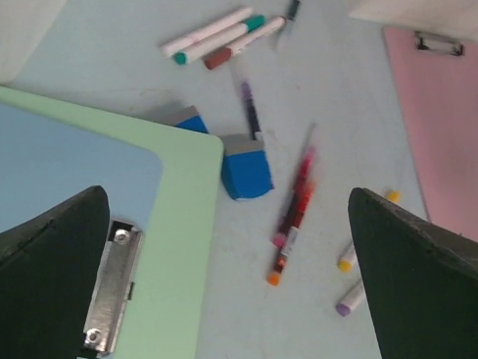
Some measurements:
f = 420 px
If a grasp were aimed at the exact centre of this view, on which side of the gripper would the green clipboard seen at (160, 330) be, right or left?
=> left
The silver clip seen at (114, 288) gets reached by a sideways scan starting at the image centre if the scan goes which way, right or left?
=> left
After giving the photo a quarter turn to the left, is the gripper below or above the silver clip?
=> above
